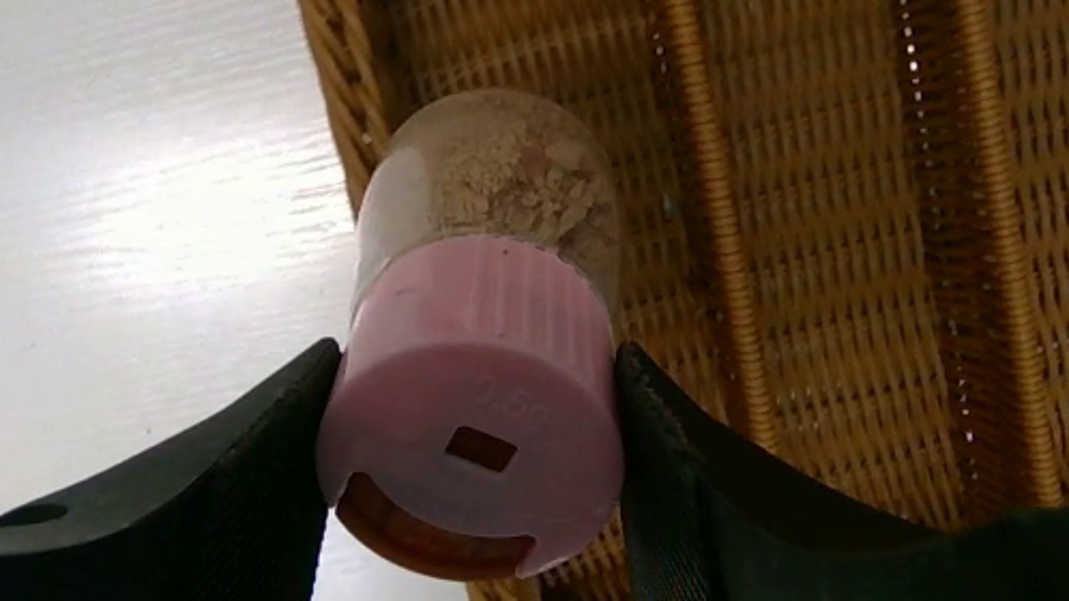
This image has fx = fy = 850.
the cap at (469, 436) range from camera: 12.1 centimeters
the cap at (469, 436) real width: 4.1 centimeters
